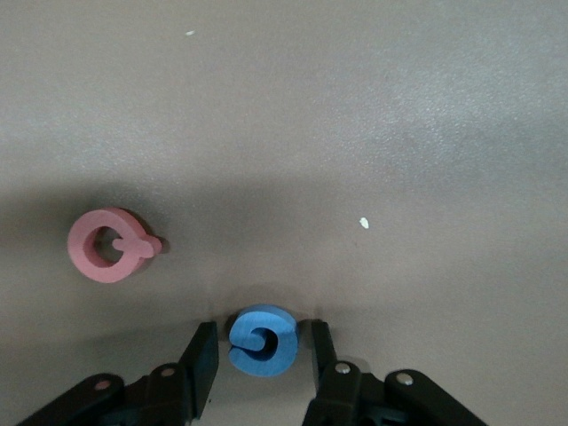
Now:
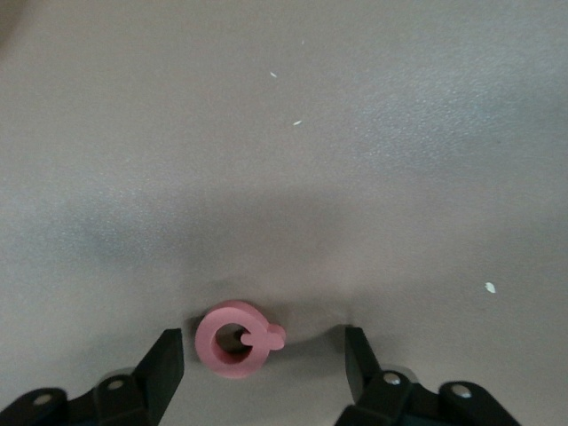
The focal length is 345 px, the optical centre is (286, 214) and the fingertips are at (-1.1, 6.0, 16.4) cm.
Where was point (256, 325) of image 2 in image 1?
[128, 231]
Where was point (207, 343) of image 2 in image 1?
[79, 239]
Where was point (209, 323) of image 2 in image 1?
[85, 221]
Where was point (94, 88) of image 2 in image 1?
out of view
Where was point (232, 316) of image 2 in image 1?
[106, 219]
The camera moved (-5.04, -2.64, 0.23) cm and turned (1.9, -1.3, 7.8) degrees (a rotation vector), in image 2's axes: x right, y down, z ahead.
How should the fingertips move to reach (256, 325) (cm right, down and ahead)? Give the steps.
Match in image 1: (128, 231)
Lens distortion: small
With the camera's turn undone = (128, 231) rotated by (-1.9, 1.3, -7.8) degrees = (141, 263)
Disparity in x = 141 − 256 = -115 px
Pixels from centre = 141 − 286 = -145 px
Depth = (focal length × move right − pixels from centre × move ahead) / disparity = (345 × (-5.04) − (-145) × 0.23) / (-115) = (-1738.8 − (-33.35)) / (-115) = -1705.45 / (-115) = 14.8 cm
Right of the camera = (x − centre x) × depth / focal length = (256 − 286) × 14.8 / 345 = -1.3 cm
Down from the camera = (y − centre y) × depth / focal length = (325 − 214) × 14.8 / 345 = 4.8 cm
From the fingertips = (right, down, depth) − fingertips = (-1.3, 4.8, 14.8) − (-1.1, 6.0, 16.4) = (-0.2, -1.2, -1.6) cm
Would the fingertips close on that exact spot? maybe
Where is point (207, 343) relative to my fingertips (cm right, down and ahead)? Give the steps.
Match in image 1: (79, 239)
Lens distortion: small
With the camera's turn undone = (79, 239) rotated by (-1.9, 1.3, -7.8) degrees = (95, 277)
Disparity in x = 95 − 207 = -112 px
Pixels from centre = 95 − 286 = -191 px
Depth = (focal length × move right − pixels from centre × move ahead) / disparity = (345 × (-5.04) − (-191) × 0.23) / (-112) = (-1738.8 − (-43.93)) / (-112) = -1694.87 / (-112) = 15.1 cm
Right of the camera = (x − centre x) × depth / focal length = (207 − 286) × 15.1 / 345 = -3.5 cm
Down from the camera = (y − centre y) × depth / focal length = (343 − 214) × 15.1 / 345 = 5.6 cm
From the fingertips = (right, down, depth) − fingertips = (-3.5, 5.6, 15.1) − (-1.1, 6.0, 16.4) = (-2.4, -0.4, -1.3) cm
Would the fingertips close on that exact spot? maybe
